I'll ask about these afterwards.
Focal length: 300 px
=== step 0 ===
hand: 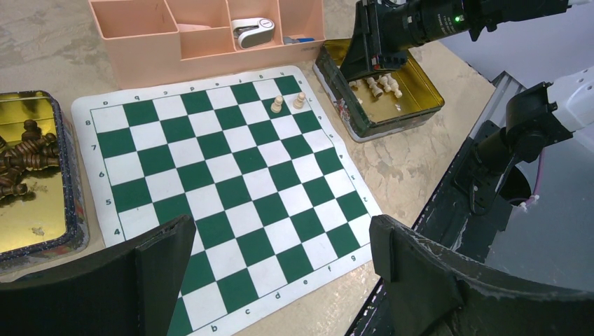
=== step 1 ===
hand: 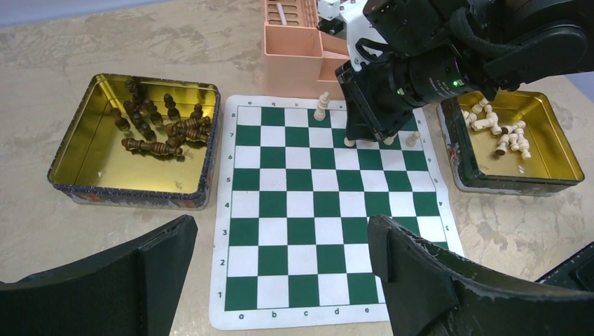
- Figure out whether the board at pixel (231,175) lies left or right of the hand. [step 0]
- Left
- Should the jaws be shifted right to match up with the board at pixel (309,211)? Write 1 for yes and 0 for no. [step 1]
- 1
